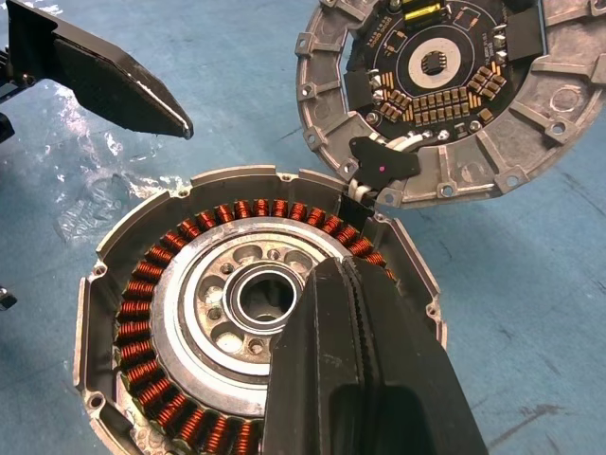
1. Depth to the spot at x=380, y=261, please.
~119 mm
2. Depth reading at the spot at x=485, y=158?
~109 mm
3. Give the 3D distance separating the spot at x=323, y=186 and the lid at x=445, y=95.
~48 mm
4. The spot at x=520, y=391: more than 80 mm from the lens or not? Return a boolean.
True
